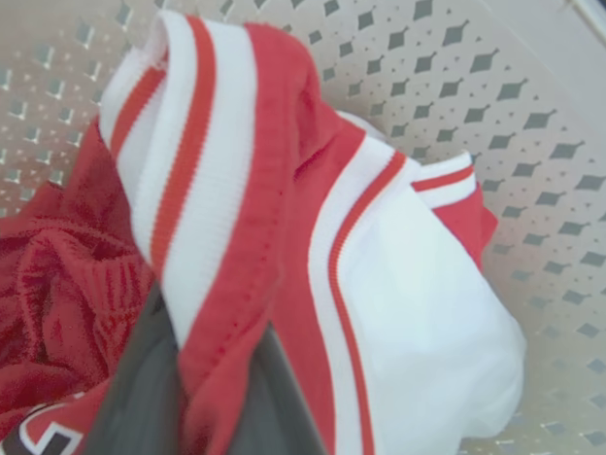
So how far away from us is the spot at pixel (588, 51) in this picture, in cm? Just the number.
13.5

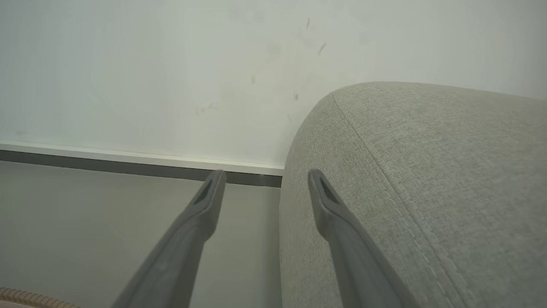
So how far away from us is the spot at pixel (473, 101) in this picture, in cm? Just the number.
16.7

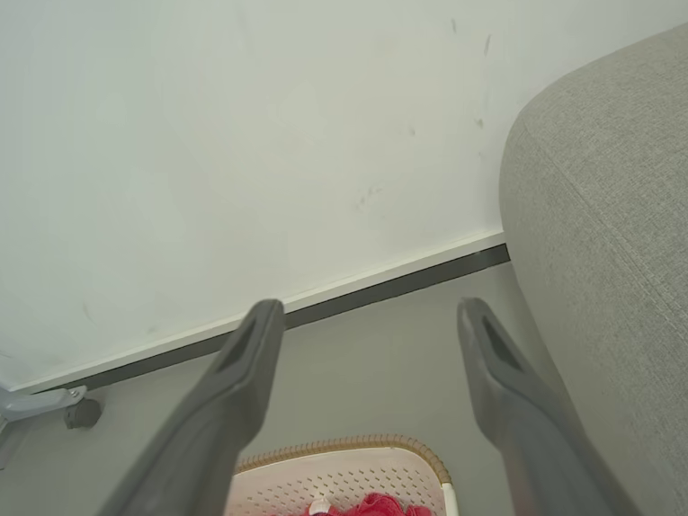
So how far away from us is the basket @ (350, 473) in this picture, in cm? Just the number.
44.8

